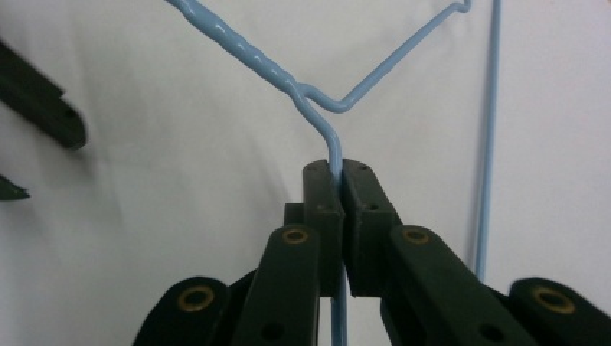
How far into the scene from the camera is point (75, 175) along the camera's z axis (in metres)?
0.140

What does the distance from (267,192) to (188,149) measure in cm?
4.4

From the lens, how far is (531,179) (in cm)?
17.2

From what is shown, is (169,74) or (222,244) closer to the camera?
(222,244)

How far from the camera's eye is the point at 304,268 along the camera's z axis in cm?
6.0

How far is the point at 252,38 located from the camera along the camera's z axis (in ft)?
0.594

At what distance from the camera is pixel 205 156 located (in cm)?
15.2

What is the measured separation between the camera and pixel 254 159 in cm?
15.5

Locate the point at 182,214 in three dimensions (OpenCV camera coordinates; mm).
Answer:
(-55, 19, 140)

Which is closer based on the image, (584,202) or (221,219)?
(221,219)

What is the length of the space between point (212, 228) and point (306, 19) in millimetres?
137

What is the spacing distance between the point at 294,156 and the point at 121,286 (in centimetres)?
9.4

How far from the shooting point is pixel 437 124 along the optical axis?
177 millimetres

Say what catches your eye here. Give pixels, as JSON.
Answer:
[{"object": "hanger", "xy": [317, 101]}]

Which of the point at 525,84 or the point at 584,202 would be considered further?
the point at 525,84

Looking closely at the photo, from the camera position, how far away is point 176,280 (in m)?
0.130

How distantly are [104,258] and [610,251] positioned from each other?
0.245 m

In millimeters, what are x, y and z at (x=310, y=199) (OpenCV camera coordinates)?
(1, 7, 83)
